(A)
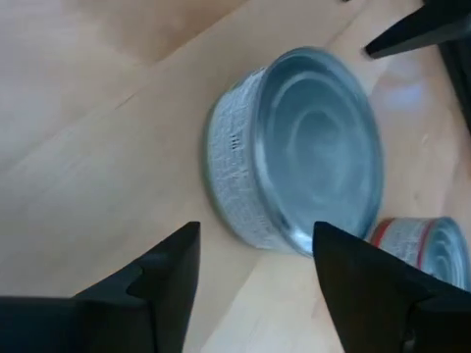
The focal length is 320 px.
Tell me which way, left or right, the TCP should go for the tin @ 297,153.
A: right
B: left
A: right
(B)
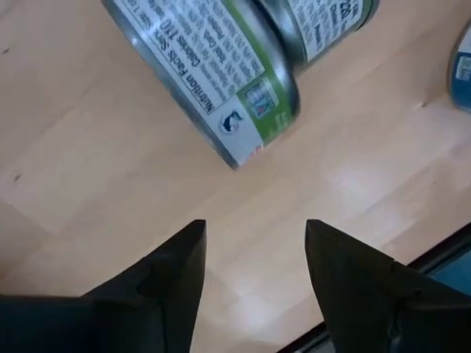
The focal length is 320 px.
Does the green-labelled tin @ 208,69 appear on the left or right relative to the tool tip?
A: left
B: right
A: left
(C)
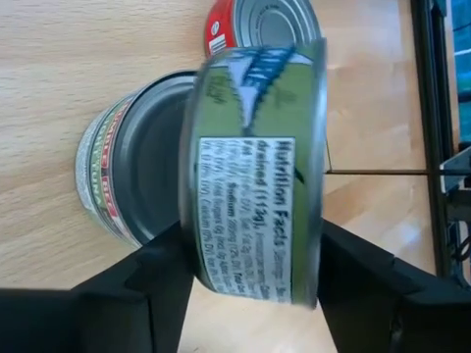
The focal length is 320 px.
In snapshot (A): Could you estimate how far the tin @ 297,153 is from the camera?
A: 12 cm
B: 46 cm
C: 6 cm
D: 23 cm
A: 12 cm
